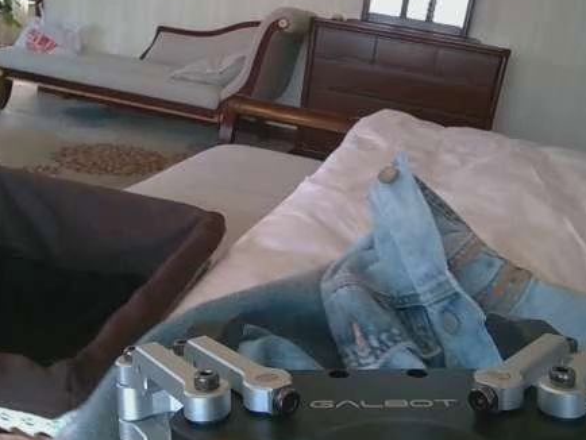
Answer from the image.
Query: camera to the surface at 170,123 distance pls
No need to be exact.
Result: 12 feet
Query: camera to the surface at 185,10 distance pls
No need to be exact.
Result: 12 feet
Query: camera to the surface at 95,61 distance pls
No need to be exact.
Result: 11 feet
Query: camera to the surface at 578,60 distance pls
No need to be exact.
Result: 11 feet
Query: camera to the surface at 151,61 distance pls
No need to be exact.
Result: 12 feet
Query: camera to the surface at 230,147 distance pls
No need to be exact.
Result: 6 feet
